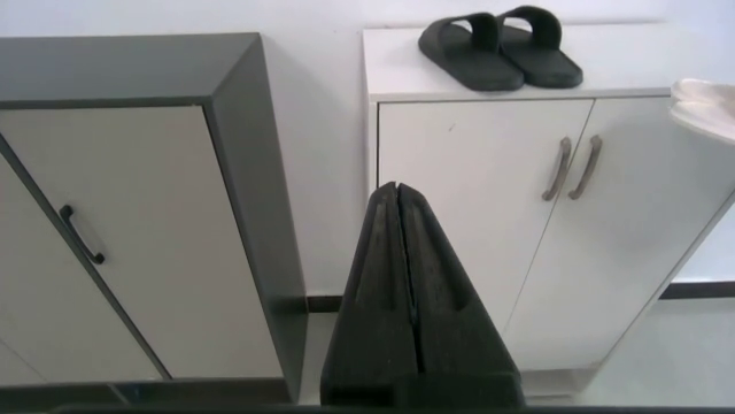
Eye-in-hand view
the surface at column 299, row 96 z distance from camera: 72.5 centimeters
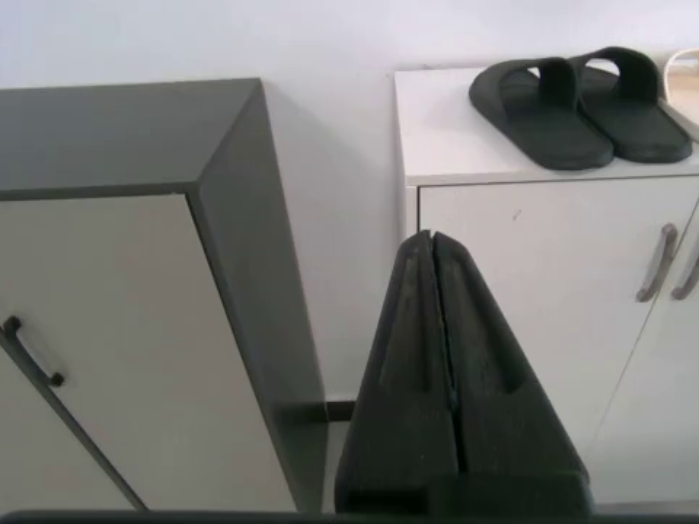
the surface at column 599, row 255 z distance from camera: 43.9 centimeters
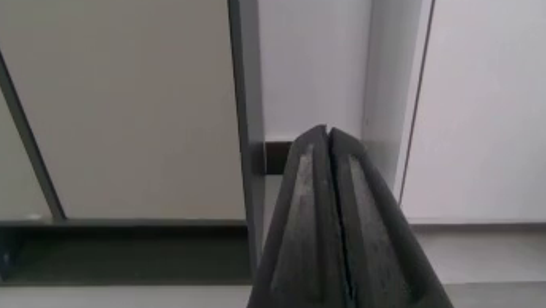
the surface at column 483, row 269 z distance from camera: 79.9 centimeters
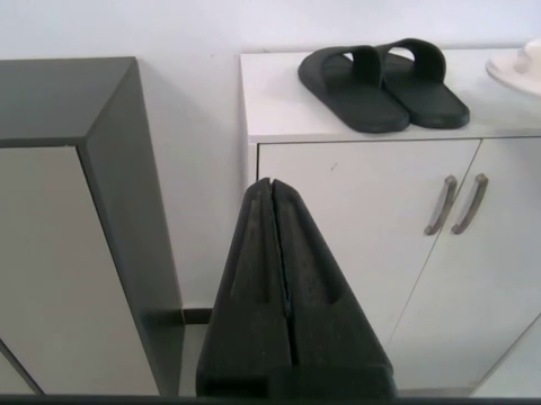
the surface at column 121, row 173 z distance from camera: 50.8 centimeters
